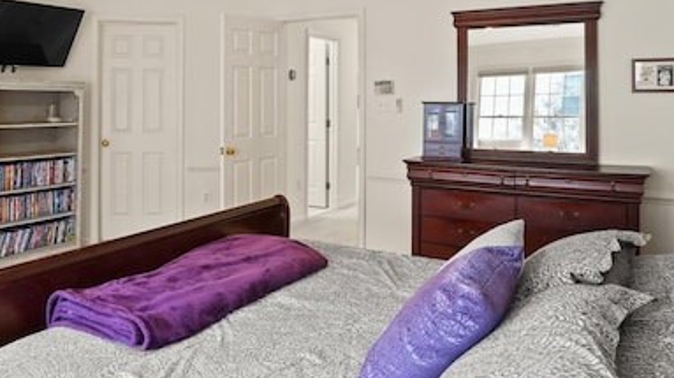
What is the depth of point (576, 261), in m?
1.80
